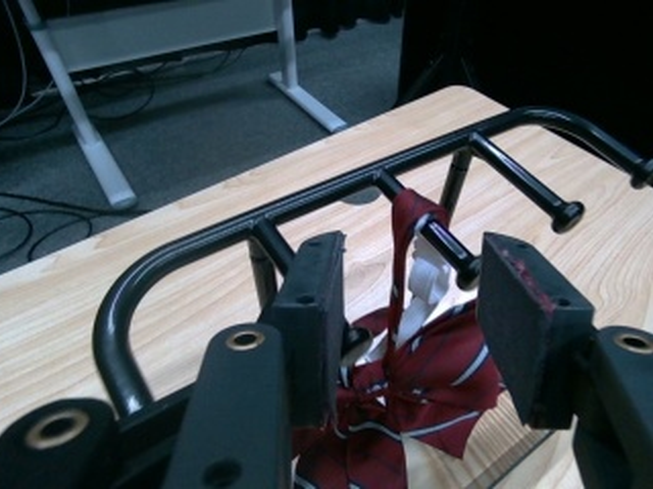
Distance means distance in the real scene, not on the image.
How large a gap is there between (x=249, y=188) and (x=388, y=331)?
0.272 m

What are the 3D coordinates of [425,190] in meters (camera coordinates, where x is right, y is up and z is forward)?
(0.097, 0.053, 0.426)

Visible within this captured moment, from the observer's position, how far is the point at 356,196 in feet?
1.382

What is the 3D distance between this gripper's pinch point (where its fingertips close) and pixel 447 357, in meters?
0.104

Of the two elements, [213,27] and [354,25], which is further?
[354,25]

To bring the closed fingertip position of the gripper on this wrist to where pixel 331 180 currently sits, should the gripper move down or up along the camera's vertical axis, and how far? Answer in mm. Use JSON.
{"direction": "up", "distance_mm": 28}

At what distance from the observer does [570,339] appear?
0.229ft

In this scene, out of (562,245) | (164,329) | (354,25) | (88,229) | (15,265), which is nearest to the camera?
(164,329)

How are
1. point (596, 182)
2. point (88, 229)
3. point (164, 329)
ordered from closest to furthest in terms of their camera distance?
point (164, 329), point (596, 182), point (88, 229)

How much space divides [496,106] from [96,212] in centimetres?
115.4

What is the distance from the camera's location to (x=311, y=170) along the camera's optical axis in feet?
1.467

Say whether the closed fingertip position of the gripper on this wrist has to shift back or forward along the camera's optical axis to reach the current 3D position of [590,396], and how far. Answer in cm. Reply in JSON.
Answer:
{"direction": "back", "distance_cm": 4.6}

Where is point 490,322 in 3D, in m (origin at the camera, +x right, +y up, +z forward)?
(0.036, -0.017, 0.094)

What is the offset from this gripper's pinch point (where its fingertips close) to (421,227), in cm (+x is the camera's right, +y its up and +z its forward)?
(0.9, 1.3, 2.3)

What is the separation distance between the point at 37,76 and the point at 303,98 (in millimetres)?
889

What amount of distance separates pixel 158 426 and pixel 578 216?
0.435 feet

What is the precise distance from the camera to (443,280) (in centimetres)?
17.3

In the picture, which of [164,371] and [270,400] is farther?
[164,371]

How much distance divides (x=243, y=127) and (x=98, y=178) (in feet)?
1.615

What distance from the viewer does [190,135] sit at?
1.545 metres

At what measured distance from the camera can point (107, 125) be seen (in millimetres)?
1584

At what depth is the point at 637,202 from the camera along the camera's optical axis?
413 mm

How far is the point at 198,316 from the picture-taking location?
1.099 feet

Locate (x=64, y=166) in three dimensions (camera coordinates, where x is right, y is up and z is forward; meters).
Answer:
(-0.802, 0.242, 1.442)

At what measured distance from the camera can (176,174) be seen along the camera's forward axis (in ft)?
4.628

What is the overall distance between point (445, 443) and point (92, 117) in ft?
5.653

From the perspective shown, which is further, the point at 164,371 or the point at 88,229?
the point at 88,229
